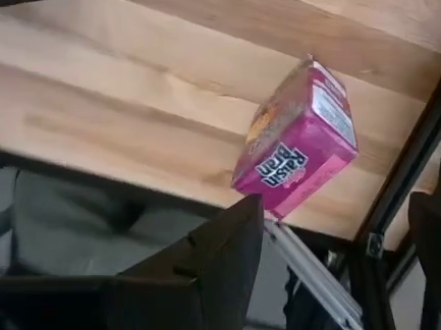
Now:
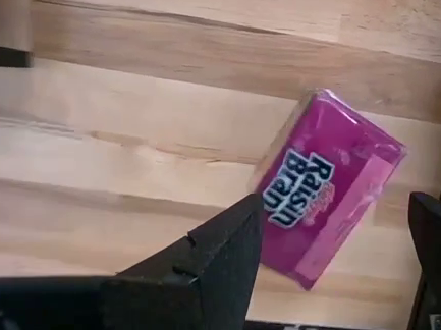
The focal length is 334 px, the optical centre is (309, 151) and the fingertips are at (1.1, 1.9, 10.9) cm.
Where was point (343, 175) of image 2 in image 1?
[312, 164]
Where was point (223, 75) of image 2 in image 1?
[239, 27]
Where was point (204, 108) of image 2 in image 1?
[221, 51]
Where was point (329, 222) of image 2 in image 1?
[299, 188]
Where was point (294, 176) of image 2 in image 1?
[281, 159]
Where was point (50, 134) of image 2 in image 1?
[95, 52]
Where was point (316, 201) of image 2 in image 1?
[292, 175]
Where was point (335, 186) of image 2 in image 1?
[306, 170]
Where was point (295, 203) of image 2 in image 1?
[279, 174]
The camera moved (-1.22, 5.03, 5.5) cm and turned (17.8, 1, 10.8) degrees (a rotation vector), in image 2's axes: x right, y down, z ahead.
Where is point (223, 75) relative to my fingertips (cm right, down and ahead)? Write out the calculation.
Same point in image 1: (239, 27)
Lens distortion: small
Corrected for the turn = (239, 27) rotated by (-17.8, -1, -10.8) degrees = (226, 150)
Disparity in y = 150 - 75 = 75 px
Pixels from centre = 150 - 151 = -1 px
Depth = (focal length × move down - pixels from centre × move ahead) / disparity = (334 × 5.03 - (-1) × 5.5) / 75 = (1680.02 - (-5.5)) / 75 = 1685.52 / 75 = 22.5 cm
Right of the camera = (x - centre x) × depth / focal length = (223 - 309) × 22.5 / 334 = -5.8 cm
Down from the camera = (y - centre y) × depth / focal length = (75 - 151) × 22.5 / 334 = -5.1 cm
From the fingertips = (right, down, depth) - fingertips = (-5.8, -5.1, 22.5) - (1.1, 1.9, 10.9) = (-6.9, -7.0, 11.6) cm
If I closed now, would that point be between the fingertips? no
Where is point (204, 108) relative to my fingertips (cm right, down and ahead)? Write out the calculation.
Same point in image 1: (221, 51)
Lens distortion: small
Corrected for the turn = (221, 51) rotated by (-17.8, -1, -10.8) degrees = (211, 175)
Disparity in y = 175 - 108 = 67 px
Pixels from centre = 175 - 151 = 24 px
Depth = (focal length × move down - pixels from centre × move ahead) / disparity = (334 × 5.03 - 24 × 5.5) / 67 = (1680.02 - 132) / 67 = 1548.02 / 67 = 23.1 cm
Right of the camera = (x - centre x) × depth / focal length = (204 - 309) × 23.1 / 334 = -7.3 cm
Down from the camera = (y - centre y) × depth / focal length = (108 - 151) × 23.1 / 334 = -3.0 cm
From the fingertips = (right, down, depth) - fingertips = (-7.3, -3.0, 23.1) - (1.1, 1.9, 10.9) = (-8.4, -4.9, 12.2) cm
If I closed now, would that point be between the fingertips? no
